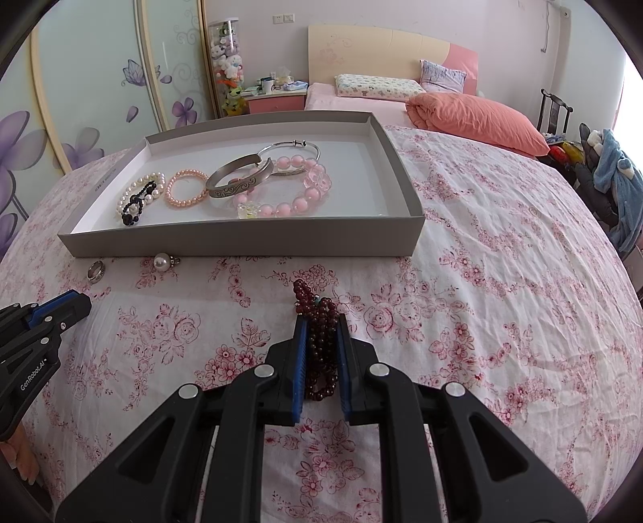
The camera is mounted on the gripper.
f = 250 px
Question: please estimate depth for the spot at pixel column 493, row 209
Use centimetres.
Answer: Roughly 19.6 cm from the viewpoint.

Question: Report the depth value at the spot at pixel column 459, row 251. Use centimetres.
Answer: It's roughly 16.1 cm from the lens.

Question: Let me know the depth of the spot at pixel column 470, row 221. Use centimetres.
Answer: Estimated at 18.3 cm.

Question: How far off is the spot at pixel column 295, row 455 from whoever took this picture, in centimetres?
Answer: I'd say 8.6 cm.

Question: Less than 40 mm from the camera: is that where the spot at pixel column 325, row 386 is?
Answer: No.

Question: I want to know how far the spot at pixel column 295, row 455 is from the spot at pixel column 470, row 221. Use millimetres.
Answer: Around 208 mm, point to point.

